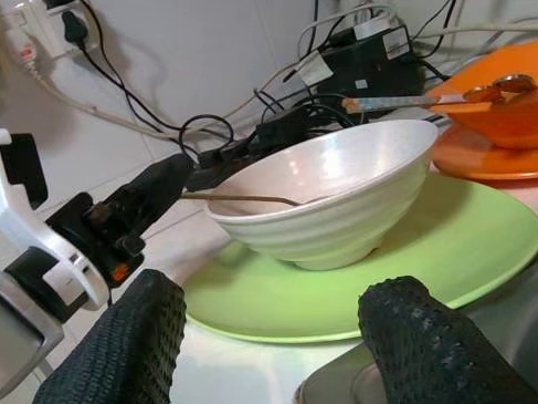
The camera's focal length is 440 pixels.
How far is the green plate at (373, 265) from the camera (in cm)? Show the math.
True size ≈ 20.9 cm
Edges: (202, 324), (531, 211)
Size in the image = √((531 - 202)² + (324 - 211)²) = 348 px
Distance = focal length · true size / size in the image = 440 · 20.9 / 348 = 26.4 cm
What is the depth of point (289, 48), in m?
0.79
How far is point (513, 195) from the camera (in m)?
0.31
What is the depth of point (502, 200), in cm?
28.3
